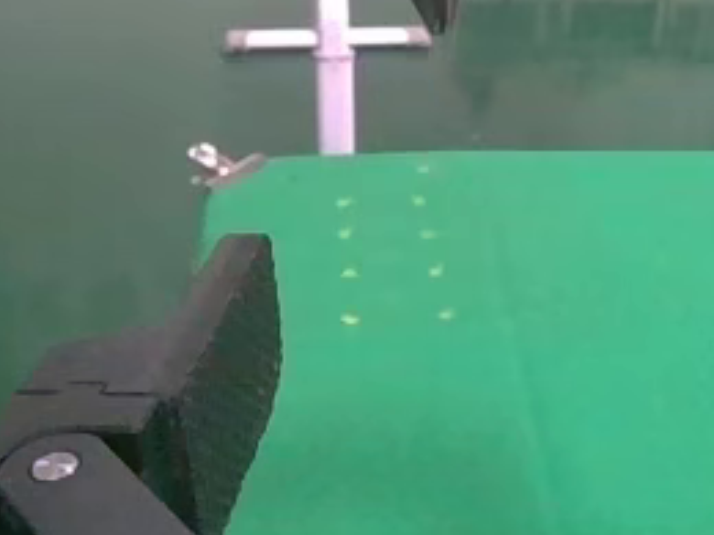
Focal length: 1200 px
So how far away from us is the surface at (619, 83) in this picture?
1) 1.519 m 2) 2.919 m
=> 2)
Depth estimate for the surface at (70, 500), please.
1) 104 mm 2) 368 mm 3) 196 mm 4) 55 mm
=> 1)
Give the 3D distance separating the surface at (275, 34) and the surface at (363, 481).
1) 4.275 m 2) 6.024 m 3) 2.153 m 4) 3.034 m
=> 3)
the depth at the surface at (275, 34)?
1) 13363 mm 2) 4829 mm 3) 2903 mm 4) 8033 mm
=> 3)
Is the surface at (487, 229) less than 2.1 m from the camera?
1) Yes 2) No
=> 1)
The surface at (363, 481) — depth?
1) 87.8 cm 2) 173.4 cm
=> 1)
